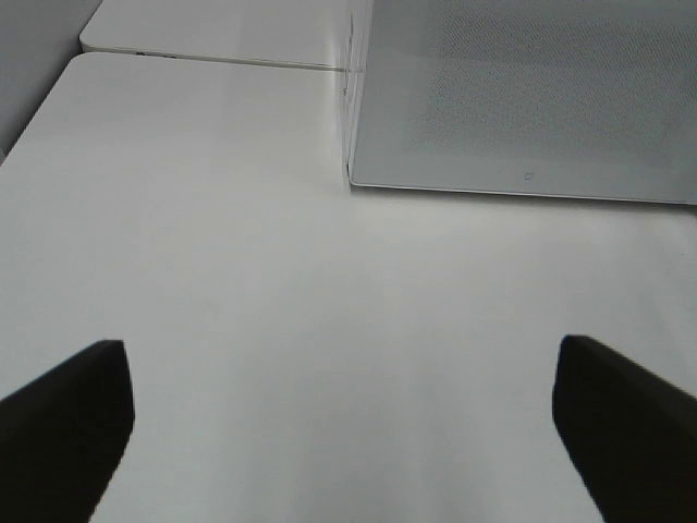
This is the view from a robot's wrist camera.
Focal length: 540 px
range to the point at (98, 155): 54.2 cm
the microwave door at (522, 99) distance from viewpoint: 45.0 cm
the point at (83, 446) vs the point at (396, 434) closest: The point at (83, 446)
